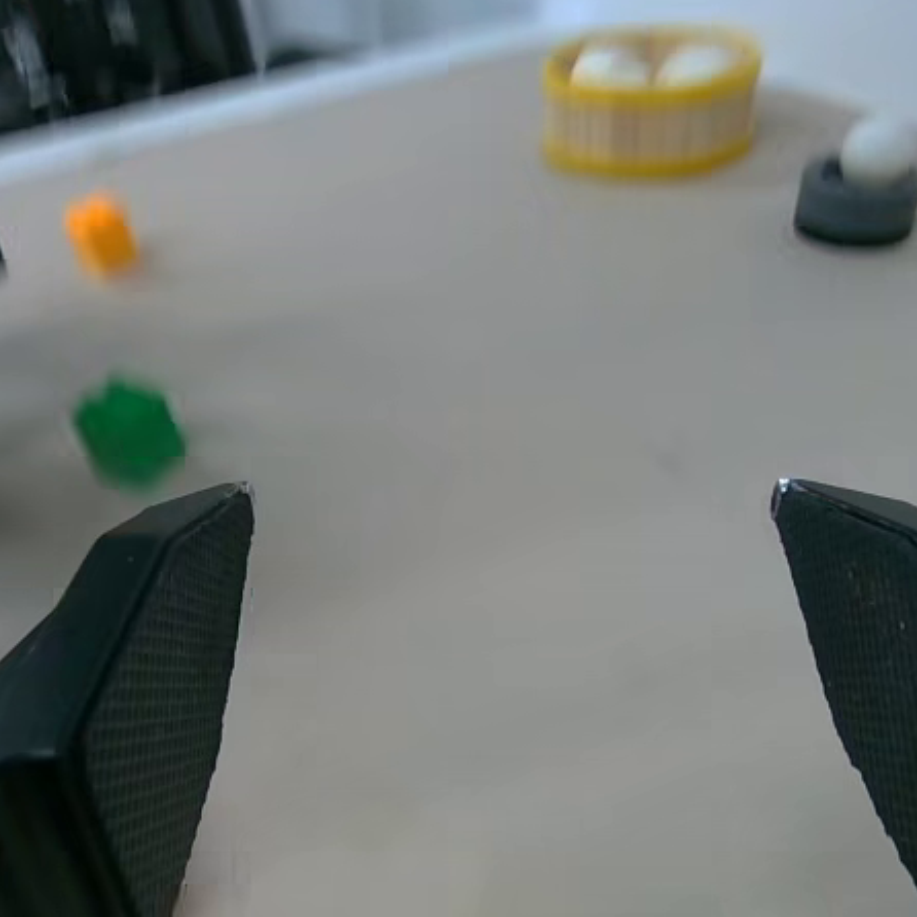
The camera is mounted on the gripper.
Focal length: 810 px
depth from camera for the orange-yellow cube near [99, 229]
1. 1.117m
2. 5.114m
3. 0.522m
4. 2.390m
3. 0.522m
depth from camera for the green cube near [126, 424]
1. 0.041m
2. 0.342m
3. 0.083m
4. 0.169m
2. 0.342m
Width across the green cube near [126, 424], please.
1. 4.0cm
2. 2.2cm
1. 4.0cm
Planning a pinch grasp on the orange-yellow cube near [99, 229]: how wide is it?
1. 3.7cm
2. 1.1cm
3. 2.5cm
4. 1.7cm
1. 3.7cm
